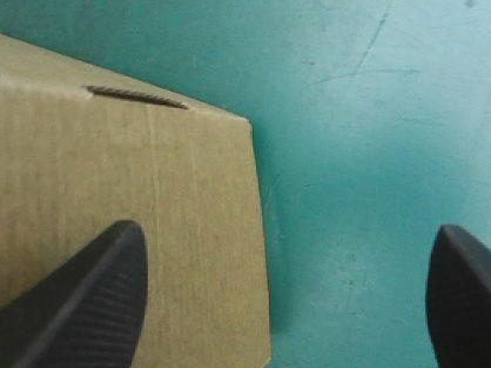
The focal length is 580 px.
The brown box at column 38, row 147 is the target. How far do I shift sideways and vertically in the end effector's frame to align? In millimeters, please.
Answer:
54 mm to the left, 21 mm up
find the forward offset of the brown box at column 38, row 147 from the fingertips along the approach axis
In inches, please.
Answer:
roughly 0.5 in
